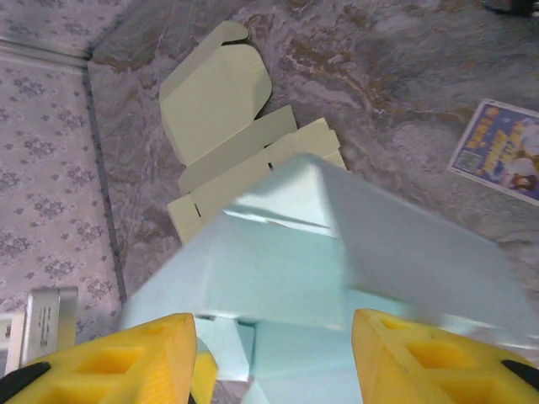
(1) How far are the gripper fingertips from the picture card seen at (501,151)?
Solution: approx. 24.0 cm
